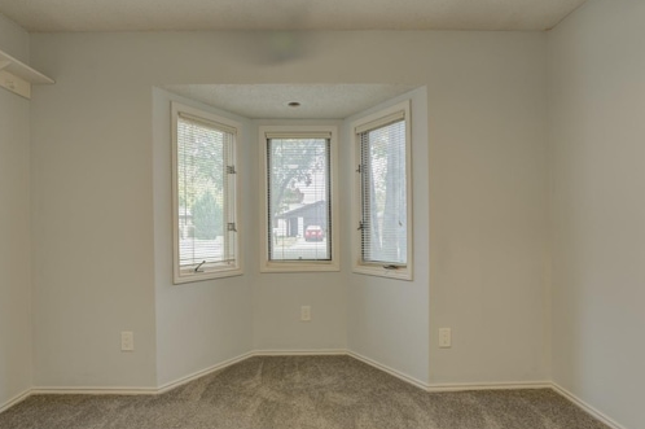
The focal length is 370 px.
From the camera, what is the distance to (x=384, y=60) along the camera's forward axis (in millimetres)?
2654

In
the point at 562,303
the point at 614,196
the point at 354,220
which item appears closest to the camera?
the point at 614,196

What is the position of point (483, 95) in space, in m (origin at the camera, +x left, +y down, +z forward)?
(-1.10, -0.82, 2.70)

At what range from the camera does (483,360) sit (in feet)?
8.67

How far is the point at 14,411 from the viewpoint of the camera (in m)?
2.12

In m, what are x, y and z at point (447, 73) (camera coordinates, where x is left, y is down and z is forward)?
(-0.85, -0.97, 2.69)

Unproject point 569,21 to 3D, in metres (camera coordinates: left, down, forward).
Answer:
(-1.57, -1.23, 2.56)

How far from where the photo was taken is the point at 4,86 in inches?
87.0

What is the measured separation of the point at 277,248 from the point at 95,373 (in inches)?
65.7

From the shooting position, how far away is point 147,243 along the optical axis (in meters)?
2.44

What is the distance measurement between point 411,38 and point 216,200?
6.14 ft

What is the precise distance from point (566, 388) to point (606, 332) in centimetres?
56

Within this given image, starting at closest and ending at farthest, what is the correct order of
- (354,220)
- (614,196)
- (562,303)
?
(614,196)
(562,303)
(354,220)

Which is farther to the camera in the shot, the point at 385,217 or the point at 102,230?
the point at 385,217

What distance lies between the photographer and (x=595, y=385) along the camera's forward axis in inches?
91.0

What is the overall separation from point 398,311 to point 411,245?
519 mm

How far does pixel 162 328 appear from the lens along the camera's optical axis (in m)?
2.47

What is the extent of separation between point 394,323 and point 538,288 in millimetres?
1010

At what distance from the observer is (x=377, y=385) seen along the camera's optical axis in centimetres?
262

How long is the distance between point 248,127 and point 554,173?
7.69 ft

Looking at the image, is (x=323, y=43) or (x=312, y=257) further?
(x=312, y=257)

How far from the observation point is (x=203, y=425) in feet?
6.68

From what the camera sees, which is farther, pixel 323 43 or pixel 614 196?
pixel 323 43
